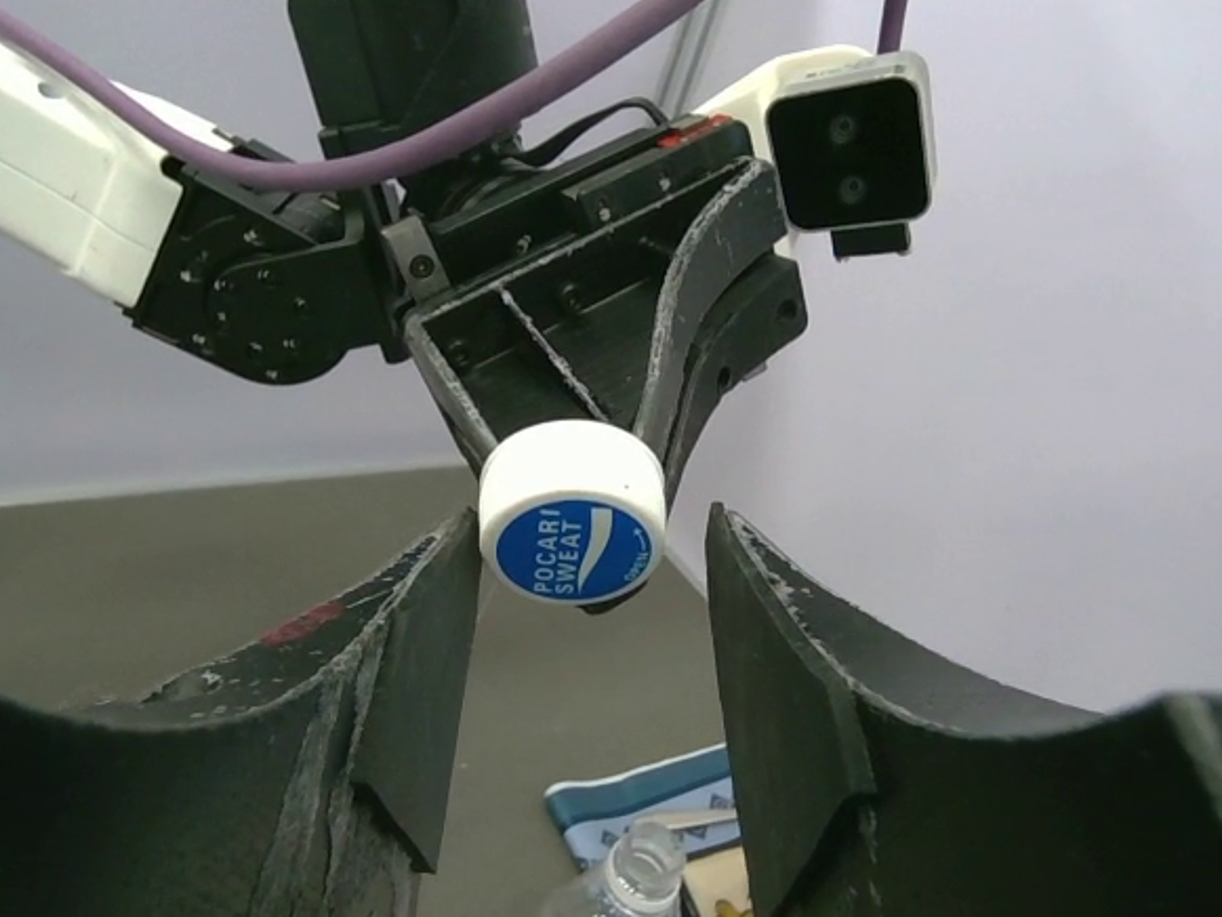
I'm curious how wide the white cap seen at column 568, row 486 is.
~0.029 m.
